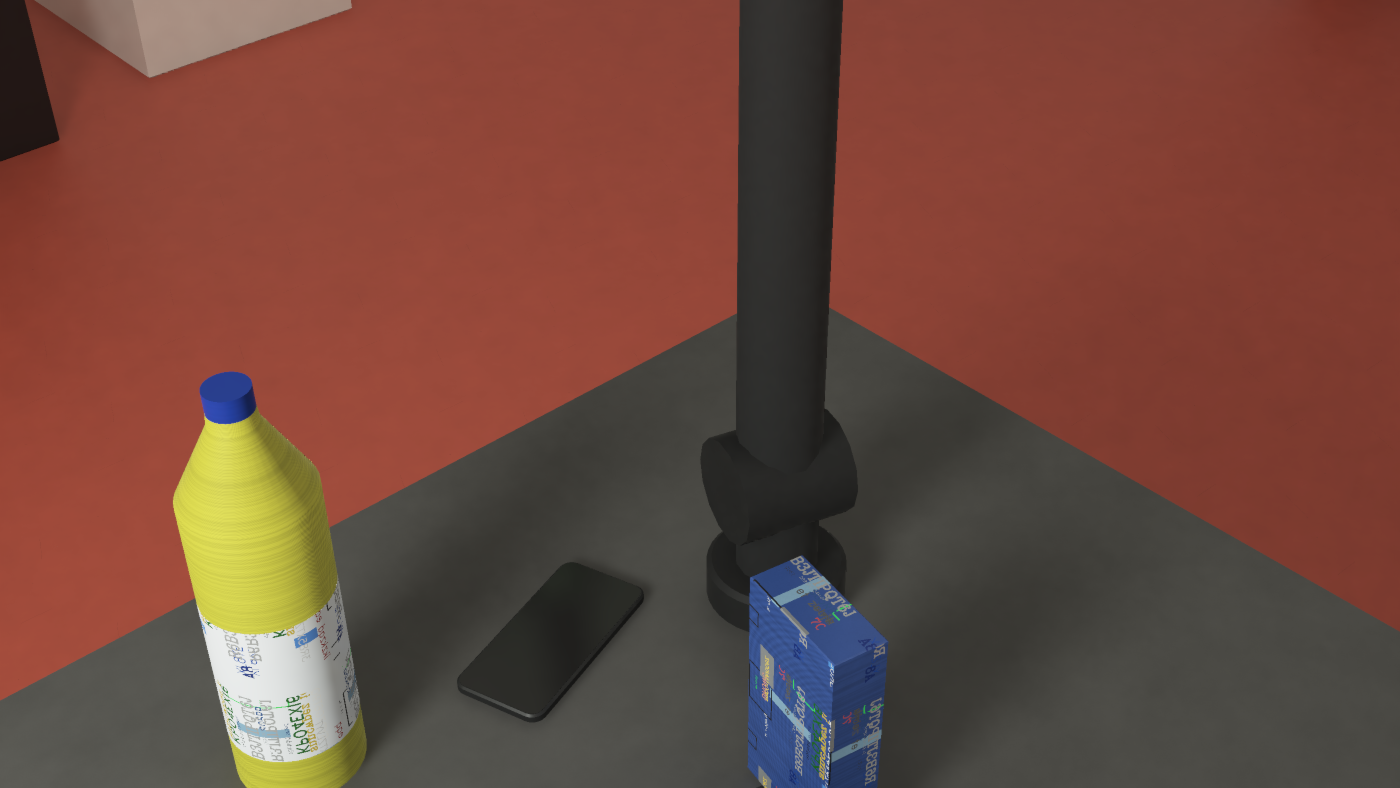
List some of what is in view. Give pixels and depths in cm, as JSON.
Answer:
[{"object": "phone", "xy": [550, 642], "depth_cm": 128.7}, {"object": "box", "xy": [812, 683], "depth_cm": 106.5}]

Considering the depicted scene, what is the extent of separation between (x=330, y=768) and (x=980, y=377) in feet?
5.179

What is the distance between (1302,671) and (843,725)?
1.305 ft

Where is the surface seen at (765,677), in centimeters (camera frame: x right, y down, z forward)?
(4.1, 17.9, 112.3)

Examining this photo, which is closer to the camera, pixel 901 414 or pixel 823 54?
pixel 823 54

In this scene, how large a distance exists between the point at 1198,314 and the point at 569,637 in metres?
1.686

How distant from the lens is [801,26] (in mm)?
1031

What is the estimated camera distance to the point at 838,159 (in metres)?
3.108

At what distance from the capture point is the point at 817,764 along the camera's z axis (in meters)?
1.097

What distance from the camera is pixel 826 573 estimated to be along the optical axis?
1.304 meters

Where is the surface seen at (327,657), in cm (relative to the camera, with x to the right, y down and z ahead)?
(-23.6, 16.7, 112.7)

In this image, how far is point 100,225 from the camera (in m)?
2.949

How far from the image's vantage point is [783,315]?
1153 millimetres

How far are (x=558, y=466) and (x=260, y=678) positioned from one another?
15.90 inches

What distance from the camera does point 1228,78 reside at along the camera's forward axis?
10.973 ft

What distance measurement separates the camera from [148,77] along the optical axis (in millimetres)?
3385

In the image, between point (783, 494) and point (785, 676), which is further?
point (783, 494)

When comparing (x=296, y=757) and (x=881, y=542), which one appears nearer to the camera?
(x=296, y=757)
